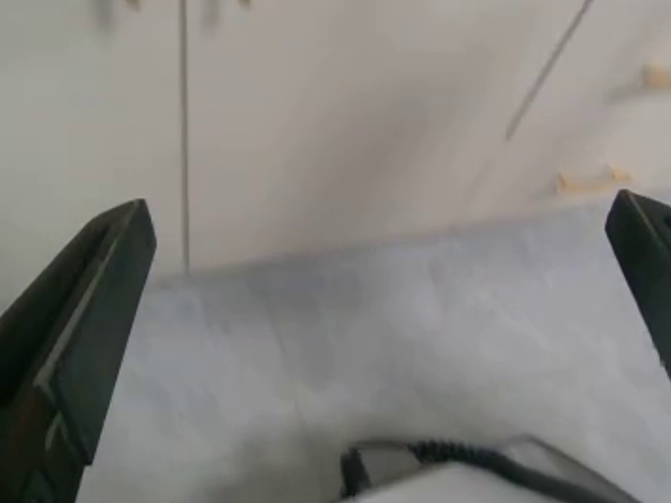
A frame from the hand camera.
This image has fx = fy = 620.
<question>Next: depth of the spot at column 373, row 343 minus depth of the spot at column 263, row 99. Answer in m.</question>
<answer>~0.345 m</answer>
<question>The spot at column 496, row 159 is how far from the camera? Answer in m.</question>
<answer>~0.901 m</answer>
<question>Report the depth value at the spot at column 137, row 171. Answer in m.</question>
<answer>~0.672 m</answer>
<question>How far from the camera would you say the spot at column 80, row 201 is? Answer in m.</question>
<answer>~0.682 m</answer>
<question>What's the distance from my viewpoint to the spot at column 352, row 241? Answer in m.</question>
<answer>~0.969 m</answer>
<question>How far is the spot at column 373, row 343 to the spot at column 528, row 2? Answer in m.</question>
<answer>~0.550 m</answer>
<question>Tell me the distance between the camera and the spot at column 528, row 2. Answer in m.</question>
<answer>~0.642 m</answer>
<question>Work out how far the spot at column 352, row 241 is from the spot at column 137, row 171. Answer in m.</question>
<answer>~0.389 m</answer>
